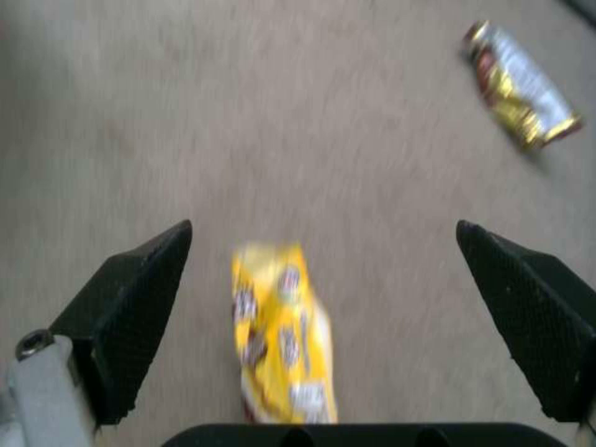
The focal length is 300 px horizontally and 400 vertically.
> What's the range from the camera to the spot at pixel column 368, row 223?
11.4 in
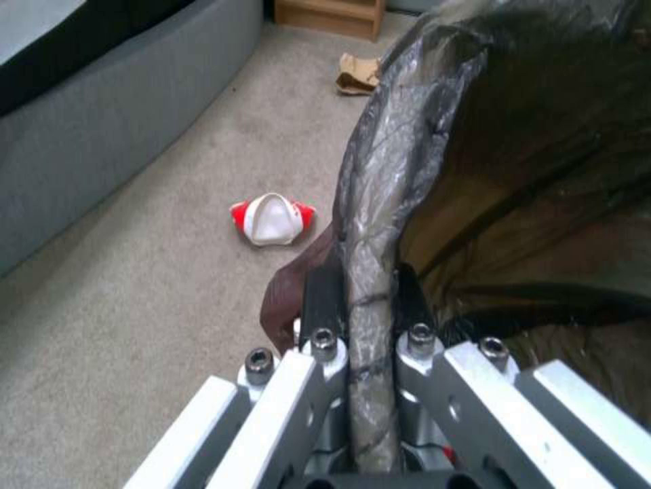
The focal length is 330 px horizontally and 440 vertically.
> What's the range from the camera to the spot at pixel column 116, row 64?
23.3 in
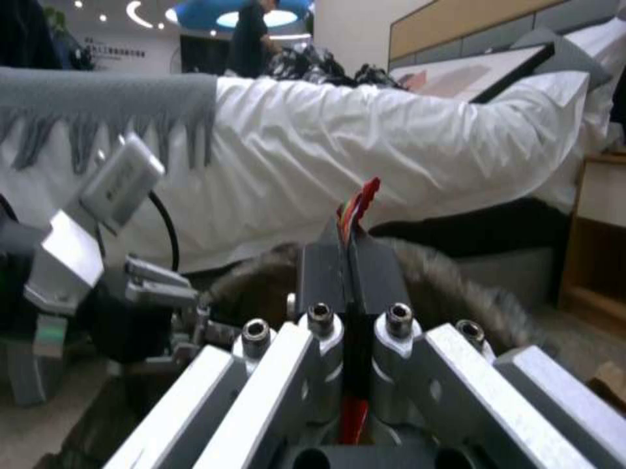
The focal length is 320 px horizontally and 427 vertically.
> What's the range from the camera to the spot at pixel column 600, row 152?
42.0 in
